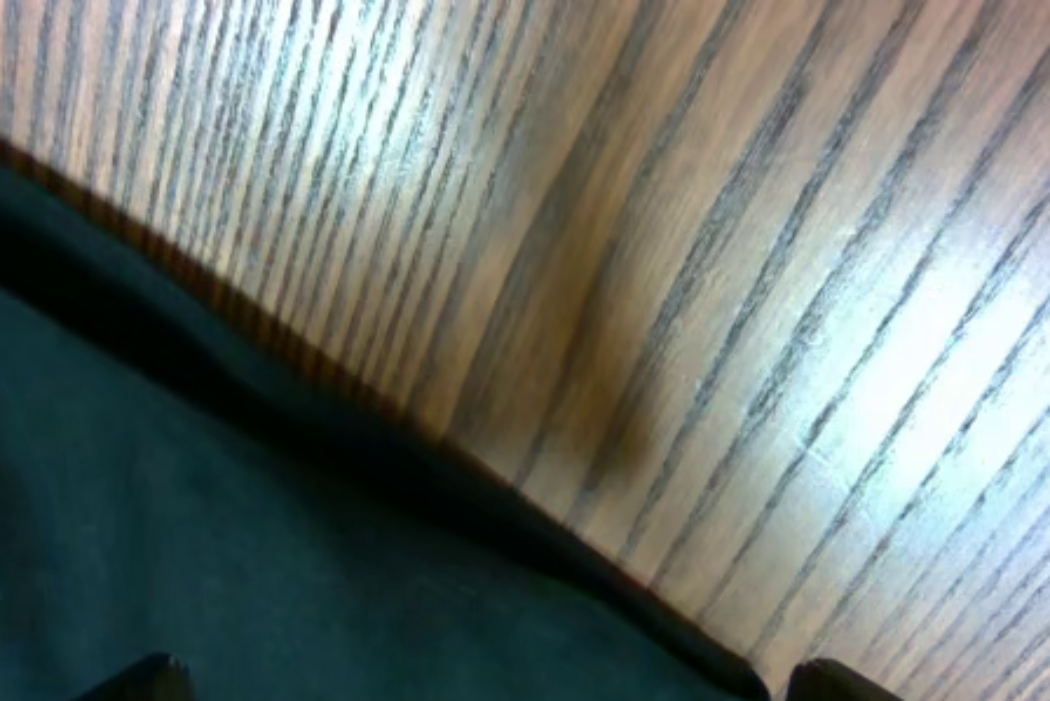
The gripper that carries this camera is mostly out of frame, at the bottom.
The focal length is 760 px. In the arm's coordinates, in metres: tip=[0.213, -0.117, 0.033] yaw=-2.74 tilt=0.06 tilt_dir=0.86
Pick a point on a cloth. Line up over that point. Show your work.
Cloth: at (64, 493)
Going straight down, the gripper lands at: (501, 512)
Gap right in the image ≈ -0.081 m
Gap up in the image ≈ -0.001 m
Image right, in the arm's axes = (cos(yaw), sin(yaw)) = (cos(-2.74), sin(-2.74)) = (-0.920, -0.391)
Image up, in the arm's axes = (-sin(yaw), cos(yaw)) = (0.391, -0.920)
Move = gap right × image right + gap up × image up = -0.081 × (-0.920, -0.391) + (-0.001) × (0.391, -0.920) = (0.074, 0.033) m
Target = tip + move = (0.213, -0.117) + (0.074, 0.033) = (0.287, -0.084) m
Distance to move = √(0.074² + 0.033²) = 0.081 m
Lined up already (within 0.02 m)? 0.081 ≥ 0.02, so no
